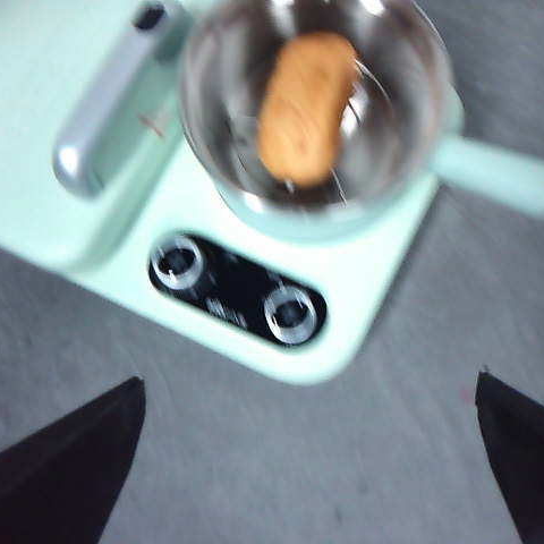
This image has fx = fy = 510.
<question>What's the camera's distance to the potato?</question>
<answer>28.7 cm</answer>
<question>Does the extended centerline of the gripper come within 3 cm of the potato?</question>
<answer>no</answer>
